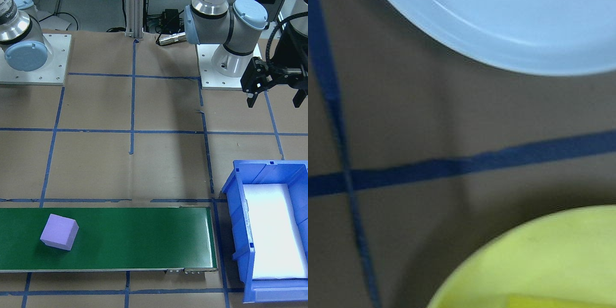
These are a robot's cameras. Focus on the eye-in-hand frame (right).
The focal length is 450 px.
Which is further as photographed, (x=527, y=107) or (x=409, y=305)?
(x=409, y=305)

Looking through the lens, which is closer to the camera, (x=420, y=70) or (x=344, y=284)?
(x=420, y=70)

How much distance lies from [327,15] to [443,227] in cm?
11.1

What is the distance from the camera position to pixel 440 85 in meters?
0.205

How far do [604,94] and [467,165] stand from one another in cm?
7.0

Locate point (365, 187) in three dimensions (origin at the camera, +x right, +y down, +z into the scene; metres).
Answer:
(-0.046, 0.016, 0.217)

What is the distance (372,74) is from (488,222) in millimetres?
89

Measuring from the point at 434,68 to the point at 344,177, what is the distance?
0.067 meters

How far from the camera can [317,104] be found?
0.208 meters

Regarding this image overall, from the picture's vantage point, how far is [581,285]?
225mm

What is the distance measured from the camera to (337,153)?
0.213 meters

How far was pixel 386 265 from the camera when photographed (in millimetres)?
225

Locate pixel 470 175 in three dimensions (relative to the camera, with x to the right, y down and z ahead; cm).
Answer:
(0.4, 1.0, 21.5)

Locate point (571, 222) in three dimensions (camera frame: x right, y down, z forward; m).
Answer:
(0.051, 0.032, 0.214)

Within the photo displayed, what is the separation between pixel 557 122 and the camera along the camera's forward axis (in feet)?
0.683

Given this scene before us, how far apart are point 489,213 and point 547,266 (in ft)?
0.127

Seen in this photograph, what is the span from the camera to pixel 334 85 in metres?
0.206

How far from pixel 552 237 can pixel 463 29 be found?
0.346ft

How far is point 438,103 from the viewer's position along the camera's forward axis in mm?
207

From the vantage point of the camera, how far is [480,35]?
195 millimetres
